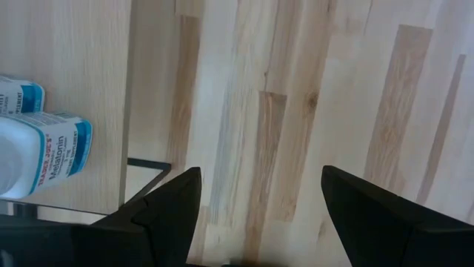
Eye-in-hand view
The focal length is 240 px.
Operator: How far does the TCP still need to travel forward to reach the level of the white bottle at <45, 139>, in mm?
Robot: 47mm
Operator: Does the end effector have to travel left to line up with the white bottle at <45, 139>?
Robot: Yes
